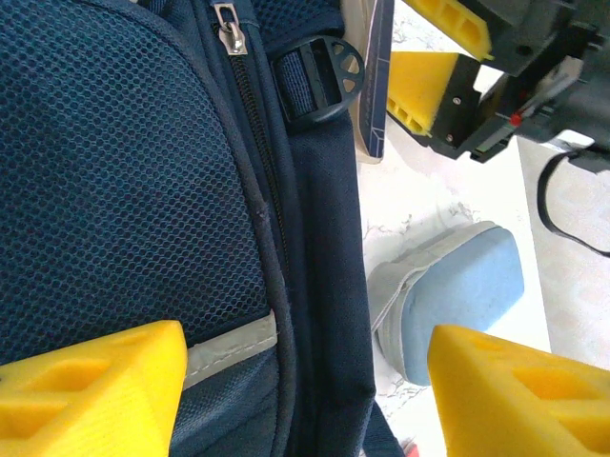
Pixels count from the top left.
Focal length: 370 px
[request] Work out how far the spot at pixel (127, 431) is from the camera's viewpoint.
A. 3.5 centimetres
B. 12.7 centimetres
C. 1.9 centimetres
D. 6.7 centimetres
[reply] D
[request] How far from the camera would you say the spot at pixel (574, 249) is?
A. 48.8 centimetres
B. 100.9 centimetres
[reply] A
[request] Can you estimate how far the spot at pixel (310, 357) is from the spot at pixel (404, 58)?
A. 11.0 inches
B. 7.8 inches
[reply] B
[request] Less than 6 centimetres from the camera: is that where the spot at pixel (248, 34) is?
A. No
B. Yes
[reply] A
